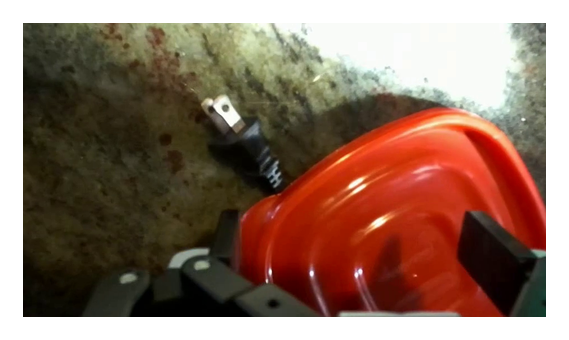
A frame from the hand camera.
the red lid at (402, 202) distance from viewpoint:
20.8 centimeters
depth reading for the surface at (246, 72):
19.6 centimeters
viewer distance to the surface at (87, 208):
18.7 centimeters
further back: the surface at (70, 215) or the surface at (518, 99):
the surface at (518, 99)
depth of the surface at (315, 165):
19.8 centimeters
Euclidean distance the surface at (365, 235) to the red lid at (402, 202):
2.5 centimeters
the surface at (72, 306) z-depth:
19.0 centimeters
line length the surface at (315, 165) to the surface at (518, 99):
12.1 centimeters
